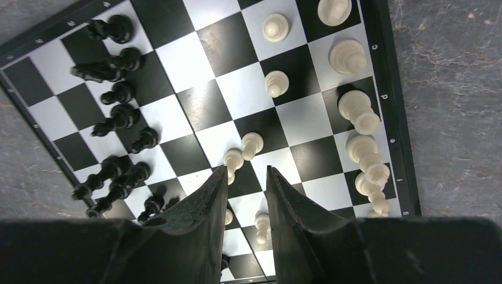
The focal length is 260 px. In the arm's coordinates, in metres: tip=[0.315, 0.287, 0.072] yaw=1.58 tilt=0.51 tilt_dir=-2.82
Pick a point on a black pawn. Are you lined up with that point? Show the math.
Black pawn: pixel (147, 142)
Spot straight below the gripper: (254, 150)
Gap right in the image ≈ -0.082 m
Gap up in the image ≈ 0.001 m
Image right, in the arm's axes = (cos(yaw), sin(yaw)) = (cos(1.58), sin(1.58)) = (-0.009, 1.000)
Image up, in the arm's axes = (-sin(yaw), cos(yaw)) = (-1.000, -0.009)
Move = gap right · image right + gap up · image up = -0.082 · (-0.009, 1.000) + 0.001 · (-1.000, -0.009) = (0.000, -0.082) m
Goal = tip + move = (0.315, 0.287) + (0.000, -0.082) = (0.315, 0.205) m
Length of the move = √(0.000² + (-0.082)²) = 0.082 m
Lined up (within 0.02 m)? 0.082 ≥ 0.02, so no
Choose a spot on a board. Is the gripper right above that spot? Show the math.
Board: pixel (204, 102)
Spot straight below the gripper: (254, 150)
Gap right in the image ≈ -0.038 m
Gap up in the image ≈ 0.030 m
Image right, in the arm's axes = (cos(yaw), sin(yaw)) = (cos(1.58), sin(1.58)) = (-0.009, 1.000)
Image up, in the arm's axes = (-sin(yaw), cos(yaw)) = (-1.000, -0.009)
Move = gap right · image right + gap up · image up = -0.038 · (-0.009, 1.000) + 0.030 · (-1.000, -0.009) = (-0.030, -0.038) m
Goal = tip + move = (0.315, 0.287) + (-0.030, -0.038) = (0.285, 0.249) m
Length of the move = √((-0.030)² + (-0.038)²) = 0.048 m
Lined up (within 0.02 m)? 0.048 ≥ 0.02, so no
